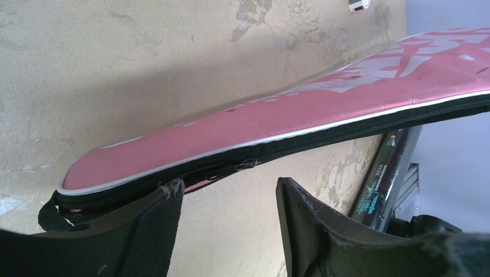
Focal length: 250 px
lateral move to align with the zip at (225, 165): 0.7 centimetres left
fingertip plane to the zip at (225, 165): 1.6 centimetres
